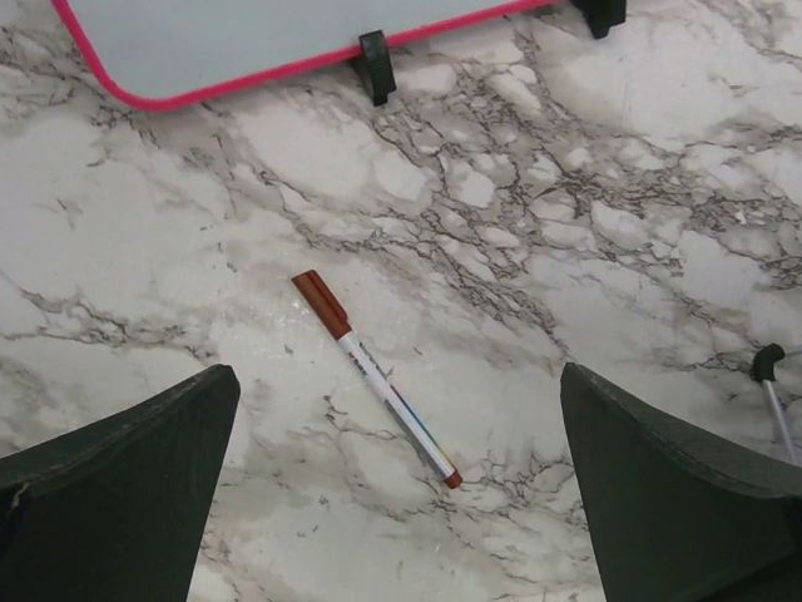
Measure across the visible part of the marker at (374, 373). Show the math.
Physical size ≈ 13.8 cm
Endpoints: (302, 274), (456, 486)
Size in the image = √((456 − 302)² + (486 − 274)²) = 262 px
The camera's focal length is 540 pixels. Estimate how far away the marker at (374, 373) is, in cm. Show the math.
Distance = focal length × physical size / size in the image = 540 × 13.8 / 262 = 28.4 cm
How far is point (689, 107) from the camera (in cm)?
34.5
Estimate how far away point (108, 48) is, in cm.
25.2
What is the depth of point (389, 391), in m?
0.29
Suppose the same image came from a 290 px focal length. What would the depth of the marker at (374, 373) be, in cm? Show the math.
Distance = focal length × physical size / size in the image = 290 × 13.8 / 262 = 15.3 cm
